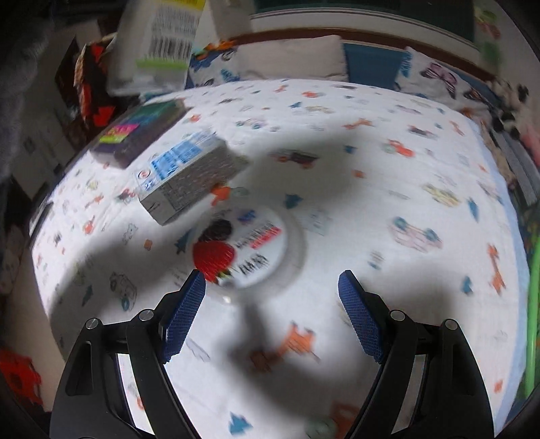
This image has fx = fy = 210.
### how far the surface at (194, 64) from the strawberry lid at (243, 250)
In cm, please.
154.4 cm.

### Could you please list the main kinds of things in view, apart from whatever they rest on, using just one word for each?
Container, boxes, cushions, gripper

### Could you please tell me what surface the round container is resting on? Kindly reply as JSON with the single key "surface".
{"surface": "table with a white patterned tablecloth"}

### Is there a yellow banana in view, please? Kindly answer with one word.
No

